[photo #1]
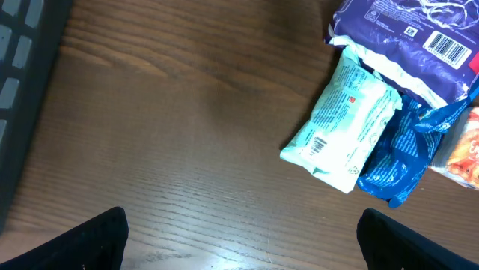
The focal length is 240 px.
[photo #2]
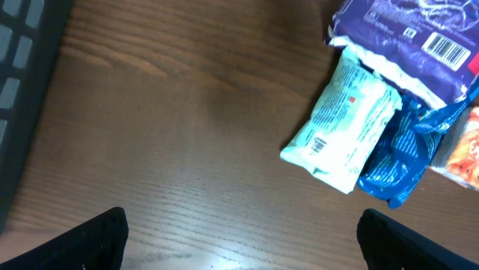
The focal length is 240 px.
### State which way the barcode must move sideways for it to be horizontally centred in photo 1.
left

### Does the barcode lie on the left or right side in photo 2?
right

